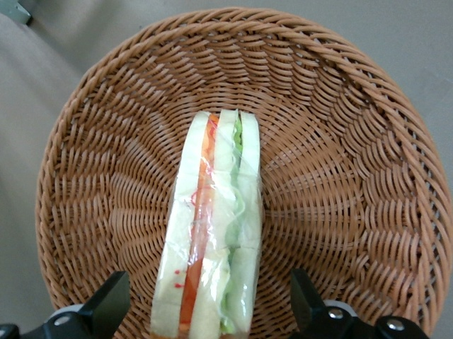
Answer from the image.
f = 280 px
Operator: If the basket at 356,195 were pushed a little toward the left edge of the frame, would it get farther from the centre? Format: JSON
Robot: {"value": "no"}
Operator: Imagine wiping the image blank with a sideways stroke beginning at the right border. Does the basket at 356,195 vanish ahead of the centre point? Format: JSON
Robot: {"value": "yes"}
